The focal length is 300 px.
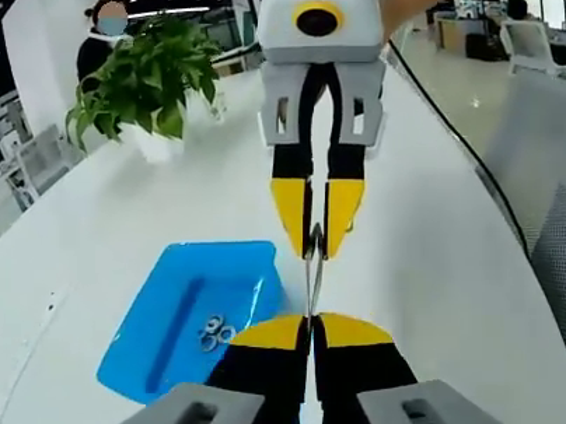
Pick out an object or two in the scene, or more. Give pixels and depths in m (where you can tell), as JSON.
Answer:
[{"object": "tweezers", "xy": [315, 272]}, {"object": "container", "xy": [170, 335], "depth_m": 0.258}]

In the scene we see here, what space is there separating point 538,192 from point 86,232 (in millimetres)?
717

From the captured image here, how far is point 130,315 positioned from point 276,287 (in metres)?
0.137

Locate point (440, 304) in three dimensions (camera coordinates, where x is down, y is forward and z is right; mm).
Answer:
(83, 220, 132)

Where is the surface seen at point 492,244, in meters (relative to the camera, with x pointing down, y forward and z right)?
(0.039, 0.247, 0.212)

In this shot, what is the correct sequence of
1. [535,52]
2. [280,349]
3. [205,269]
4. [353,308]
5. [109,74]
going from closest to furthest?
[280,349] < [353,308] < [205,269] < [109,74] < [535,52]

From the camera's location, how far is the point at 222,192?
1.554 ft

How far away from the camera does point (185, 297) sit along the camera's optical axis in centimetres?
29.6

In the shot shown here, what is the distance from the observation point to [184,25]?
1.774 ft

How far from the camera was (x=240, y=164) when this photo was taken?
0.547 meters

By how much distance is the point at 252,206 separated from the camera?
41.9 centimetres

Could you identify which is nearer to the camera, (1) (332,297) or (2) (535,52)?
(1) (332,297)

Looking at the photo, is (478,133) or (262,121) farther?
(478,133)

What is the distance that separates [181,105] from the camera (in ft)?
1.858

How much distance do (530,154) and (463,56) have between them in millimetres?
5889

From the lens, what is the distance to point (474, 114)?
2.340 metres

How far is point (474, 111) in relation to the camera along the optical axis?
7.868ft

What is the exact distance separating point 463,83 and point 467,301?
407.9 cm
